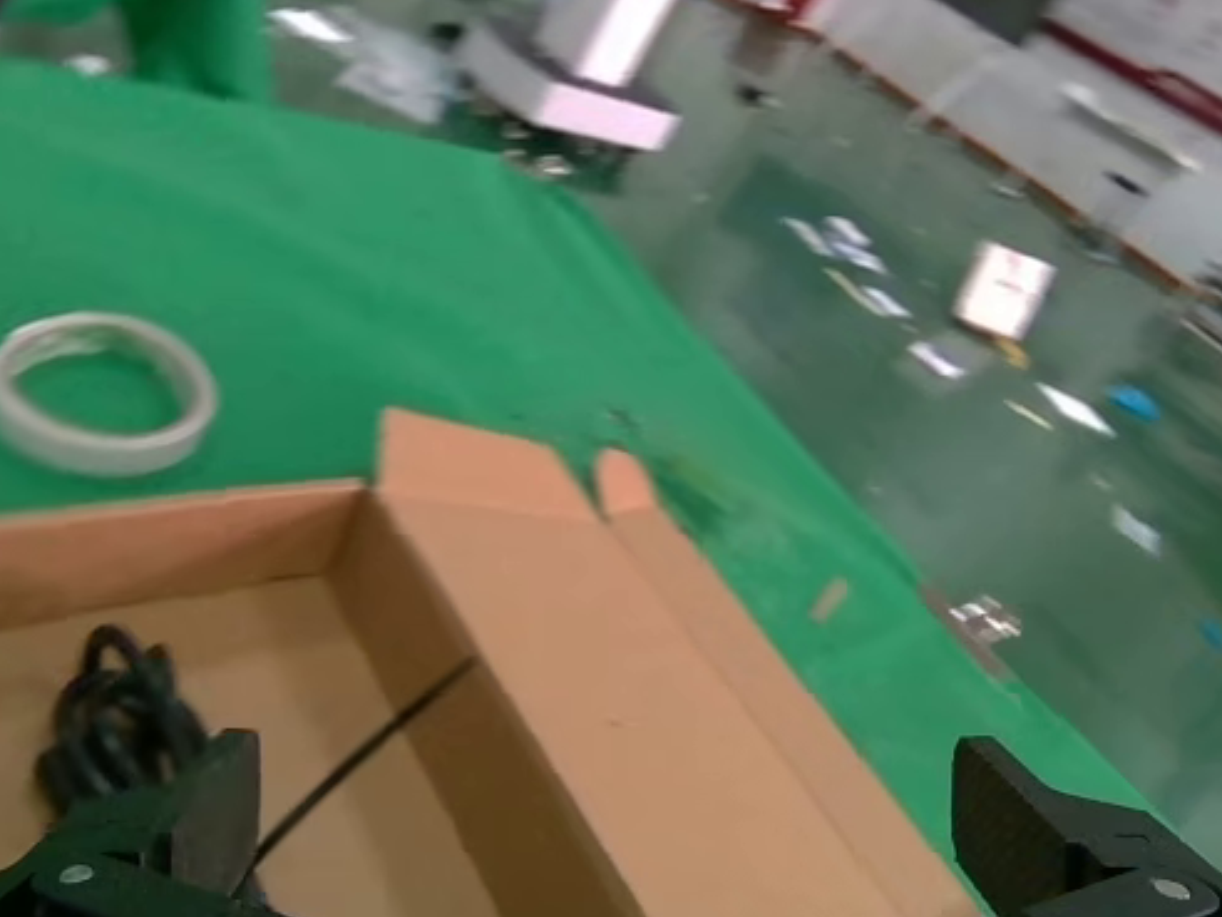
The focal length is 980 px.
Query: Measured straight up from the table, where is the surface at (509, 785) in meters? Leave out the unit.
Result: 0.031
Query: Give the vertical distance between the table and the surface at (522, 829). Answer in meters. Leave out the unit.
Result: 0.026
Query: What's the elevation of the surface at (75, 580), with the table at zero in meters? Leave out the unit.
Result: 0.020
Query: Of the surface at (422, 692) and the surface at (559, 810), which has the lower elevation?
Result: surface at (422, 692)
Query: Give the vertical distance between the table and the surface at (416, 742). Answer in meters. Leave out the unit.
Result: 0.000
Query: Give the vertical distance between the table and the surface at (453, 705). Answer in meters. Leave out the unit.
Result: 0.027
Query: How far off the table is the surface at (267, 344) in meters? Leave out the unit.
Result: 0.000
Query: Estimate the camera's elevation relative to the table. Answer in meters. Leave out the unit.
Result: 0.305
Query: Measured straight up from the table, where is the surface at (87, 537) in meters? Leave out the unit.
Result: 0.039
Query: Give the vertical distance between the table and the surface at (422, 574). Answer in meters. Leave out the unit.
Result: 0.047
